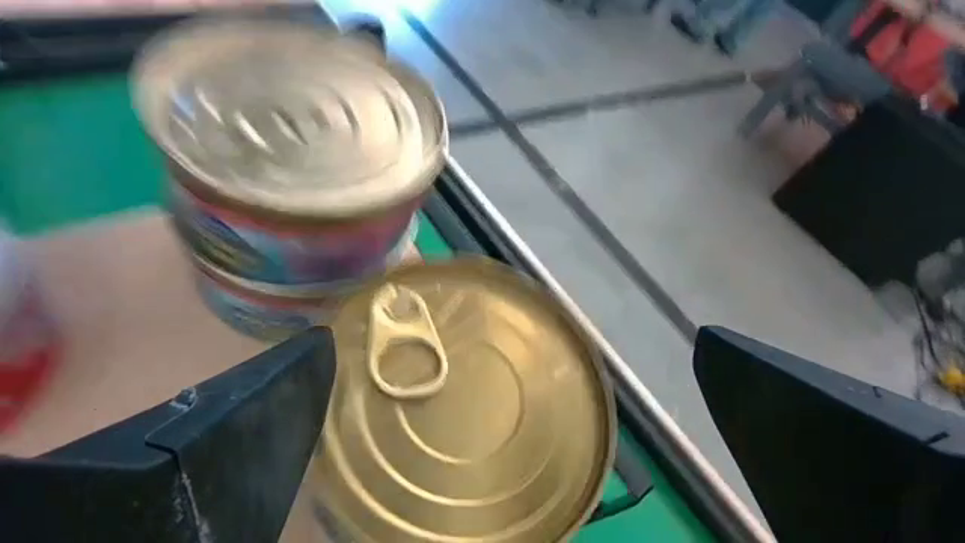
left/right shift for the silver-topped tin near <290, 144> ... left: 0.07 m
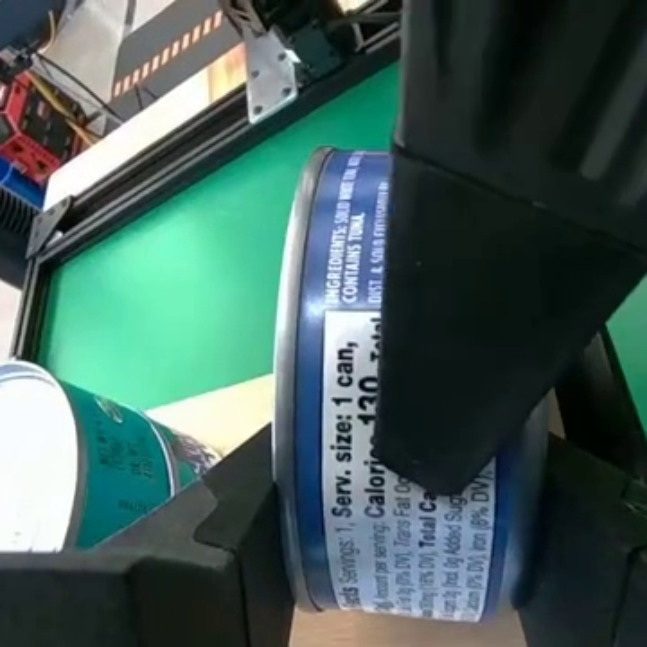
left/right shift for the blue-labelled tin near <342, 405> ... left: 0.01 m
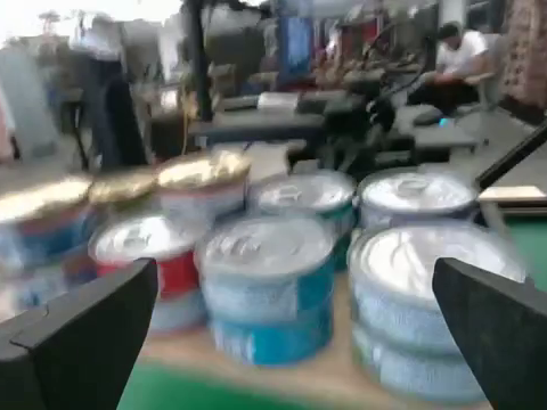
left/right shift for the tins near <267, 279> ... left: 0.01 m
